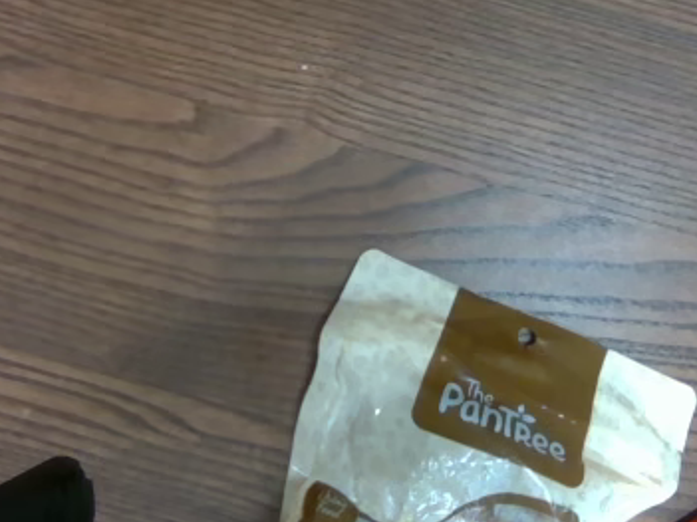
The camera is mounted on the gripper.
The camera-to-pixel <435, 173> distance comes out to 28 centimeters.
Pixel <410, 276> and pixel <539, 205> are 6 centimeters apart.
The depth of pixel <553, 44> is 28 centimeters.
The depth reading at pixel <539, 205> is 28 centimeters.
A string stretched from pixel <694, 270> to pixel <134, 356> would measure 25 centimeters.
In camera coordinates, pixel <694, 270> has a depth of 27 centimeters.
